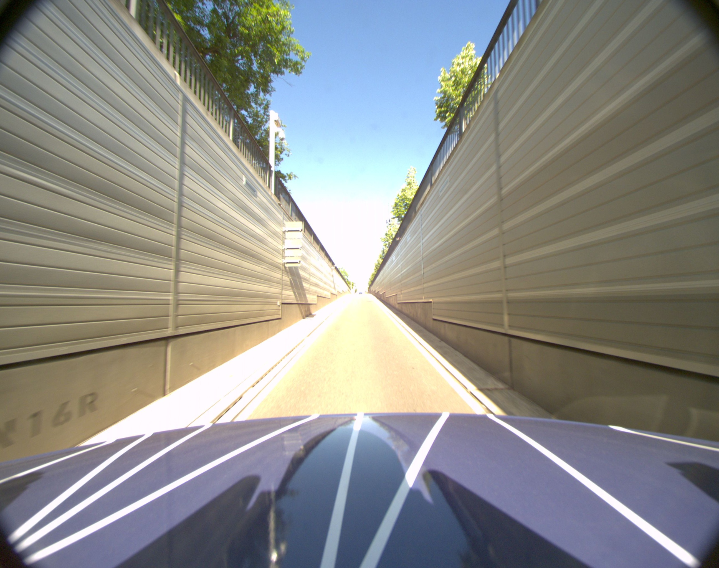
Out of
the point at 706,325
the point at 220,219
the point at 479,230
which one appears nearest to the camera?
the point at 706,325

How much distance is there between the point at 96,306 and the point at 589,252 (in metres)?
4.88

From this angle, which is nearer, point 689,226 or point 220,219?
point 689,226

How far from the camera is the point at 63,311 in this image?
7.74 ft

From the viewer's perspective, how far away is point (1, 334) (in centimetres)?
197

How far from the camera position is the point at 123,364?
116 inches

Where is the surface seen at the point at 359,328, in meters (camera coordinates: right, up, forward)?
(-0.05, -1.64, 9.92)

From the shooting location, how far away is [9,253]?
6.58 feet

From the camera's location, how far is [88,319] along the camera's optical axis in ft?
8.47

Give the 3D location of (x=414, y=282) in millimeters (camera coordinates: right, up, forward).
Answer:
(2129, 170, 9989)

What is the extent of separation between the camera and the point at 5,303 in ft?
6.50

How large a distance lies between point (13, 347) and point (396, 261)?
13.9 metres

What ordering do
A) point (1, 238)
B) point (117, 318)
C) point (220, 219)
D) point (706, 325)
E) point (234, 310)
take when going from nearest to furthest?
1. point (706, 325)
2. point (1, 238)
3. point (117, 318)
4. point (220, 219)
5. point (234, 310)

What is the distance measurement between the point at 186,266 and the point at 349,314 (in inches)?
444

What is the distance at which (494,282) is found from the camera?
3.90 metres

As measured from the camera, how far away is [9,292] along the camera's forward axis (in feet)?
6.56

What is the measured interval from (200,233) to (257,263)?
236 centimetres

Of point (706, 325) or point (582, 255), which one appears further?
point (582, 255)

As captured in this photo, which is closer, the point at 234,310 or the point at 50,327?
the point at 50,327

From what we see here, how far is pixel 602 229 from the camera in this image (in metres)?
2.14

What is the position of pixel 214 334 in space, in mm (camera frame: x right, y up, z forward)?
(-2774, -900, 4775)

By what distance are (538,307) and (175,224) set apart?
507 cm

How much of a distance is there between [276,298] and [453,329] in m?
5.41
